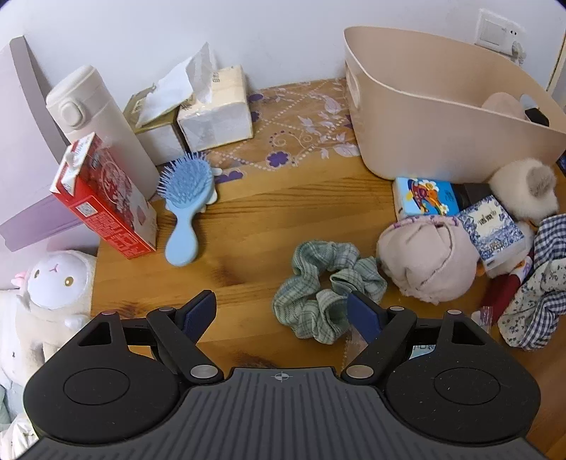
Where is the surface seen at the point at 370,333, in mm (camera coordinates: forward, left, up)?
(103, -38, -43)

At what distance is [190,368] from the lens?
0.06 metres

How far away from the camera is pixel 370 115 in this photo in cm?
20.9

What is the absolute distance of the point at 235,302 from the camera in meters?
0.23

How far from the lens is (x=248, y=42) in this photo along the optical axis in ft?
1.05

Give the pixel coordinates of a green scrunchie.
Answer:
(327, 288)

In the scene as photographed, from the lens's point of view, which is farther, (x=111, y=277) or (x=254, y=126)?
(x=254, y=126)

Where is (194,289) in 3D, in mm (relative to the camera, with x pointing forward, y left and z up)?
(236, 83, -54)

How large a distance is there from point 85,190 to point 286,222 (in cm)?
18.7

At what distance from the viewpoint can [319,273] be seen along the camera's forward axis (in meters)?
0.21

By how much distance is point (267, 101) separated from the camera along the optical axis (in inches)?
14.66

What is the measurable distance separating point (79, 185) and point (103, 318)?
135 mm

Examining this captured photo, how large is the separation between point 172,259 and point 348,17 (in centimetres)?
41.6

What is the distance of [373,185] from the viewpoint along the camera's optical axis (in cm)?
27.0

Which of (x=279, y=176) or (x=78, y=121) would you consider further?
(x=279, y=176)

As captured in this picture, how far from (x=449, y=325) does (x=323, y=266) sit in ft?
0.43

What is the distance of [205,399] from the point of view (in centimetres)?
5.0

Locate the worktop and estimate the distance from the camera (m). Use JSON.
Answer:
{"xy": [247, 219], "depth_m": 0.267}

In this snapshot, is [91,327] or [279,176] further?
[279,176]
